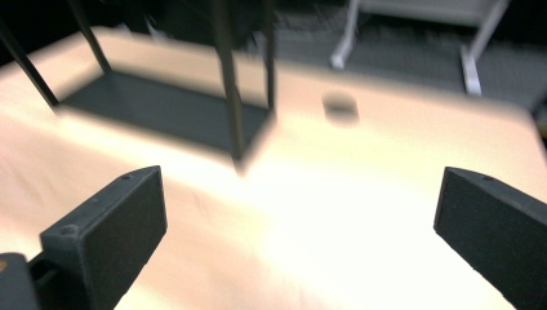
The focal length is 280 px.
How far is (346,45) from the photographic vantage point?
1.915m

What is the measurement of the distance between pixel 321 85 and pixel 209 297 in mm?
359

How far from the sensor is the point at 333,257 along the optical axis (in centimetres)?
25.9

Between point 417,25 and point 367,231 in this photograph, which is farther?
point 417,25

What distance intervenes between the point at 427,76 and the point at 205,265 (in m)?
1.883

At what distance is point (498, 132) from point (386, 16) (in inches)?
77.75

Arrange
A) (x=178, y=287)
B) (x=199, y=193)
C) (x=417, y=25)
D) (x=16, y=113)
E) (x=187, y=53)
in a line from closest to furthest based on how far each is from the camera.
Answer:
(x=178, y=287) < (x=199, y=193) < (x=16, y=113) < (x=187, y=53) < (x=417, y=25)

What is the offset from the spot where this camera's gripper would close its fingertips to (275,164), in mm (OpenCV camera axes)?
(-6, 5, 229)

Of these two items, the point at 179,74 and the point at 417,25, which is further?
the point at 417,25

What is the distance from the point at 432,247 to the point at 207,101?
35.1 cm

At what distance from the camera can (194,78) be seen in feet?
1.603

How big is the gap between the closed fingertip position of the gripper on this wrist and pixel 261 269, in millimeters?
171

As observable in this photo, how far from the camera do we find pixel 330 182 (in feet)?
1.055

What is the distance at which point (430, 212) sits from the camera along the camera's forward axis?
29.3 centimetres

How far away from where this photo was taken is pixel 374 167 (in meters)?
0.341

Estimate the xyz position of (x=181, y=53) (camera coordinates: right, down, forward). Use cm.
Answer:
(-18.2, -20.0, 55.4)

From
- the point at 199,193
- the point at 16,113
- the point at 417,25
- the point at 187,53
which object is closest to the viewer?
the point at 199,193

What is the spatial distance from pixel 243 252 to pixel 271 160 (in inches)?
4.77

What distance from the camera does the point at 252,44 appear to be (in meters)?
2.021

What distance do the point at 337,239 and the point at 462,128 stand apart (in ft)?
0.893

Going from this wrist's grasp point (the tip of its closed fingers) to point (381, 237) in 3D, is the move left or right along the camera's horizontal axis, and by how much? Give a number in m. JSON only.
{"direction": "right", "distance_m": 0.096}

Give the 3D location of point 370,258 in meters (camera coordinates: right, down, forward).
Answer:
(0.090, 0.096, 0.258)

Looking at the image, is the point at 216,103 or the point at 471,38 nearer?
the point at 216,103

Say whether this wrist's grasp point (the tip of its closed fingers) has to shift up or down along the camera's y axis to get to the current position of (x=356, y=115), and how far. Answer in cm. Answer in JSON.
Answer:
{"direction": "up", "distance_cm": 6.4}

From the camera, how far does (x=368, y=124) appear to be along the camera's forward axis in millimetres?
398

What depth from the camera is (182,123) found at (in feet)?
1.302

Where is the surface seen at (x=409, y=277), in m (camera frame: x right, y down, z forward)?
(0.120, 0.108, 0.246)
